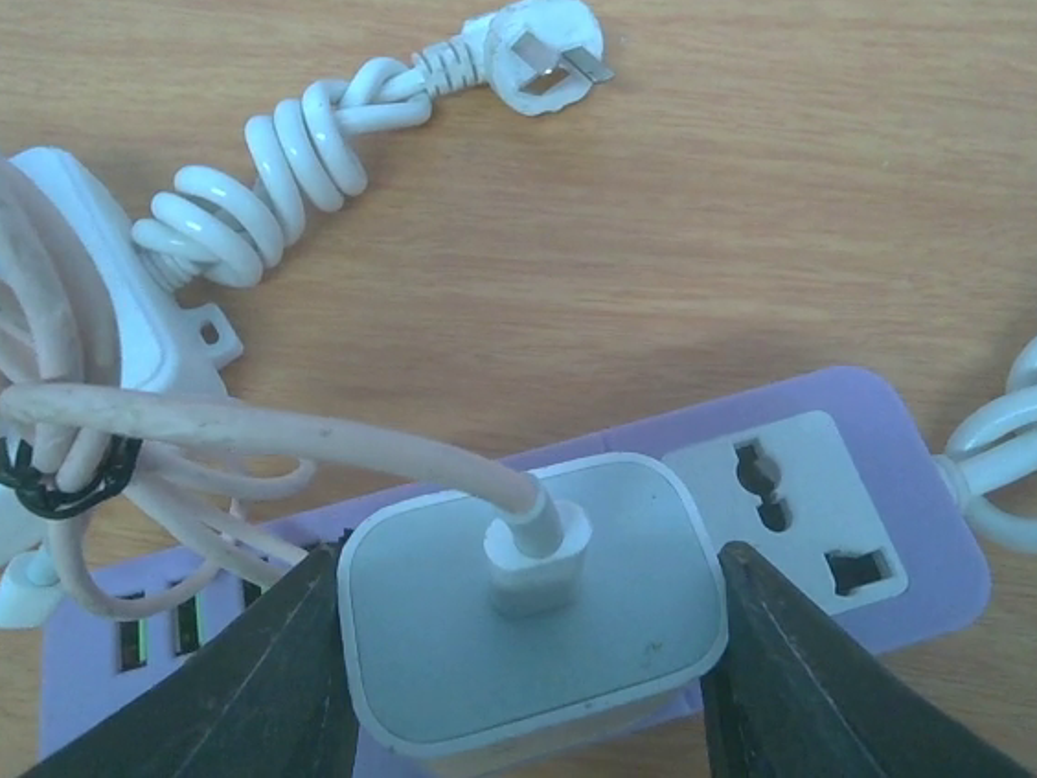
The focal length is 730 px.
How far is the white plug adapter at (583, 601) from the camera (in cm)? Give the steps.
Actual size ≈ 4.3 cm
Edges: (345, 661), (720, 567)
Apparent size = sqrt((720 - 345)^2 + (661 - 567)^2) = 387 px
Distance = focal length * actual size / apparent size = 730 * 4.3 / 387 = 8.1 cm
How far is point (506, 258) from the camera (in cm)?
18.6
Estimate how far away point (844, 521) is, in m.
0.123
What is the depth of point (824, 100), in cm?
20.4
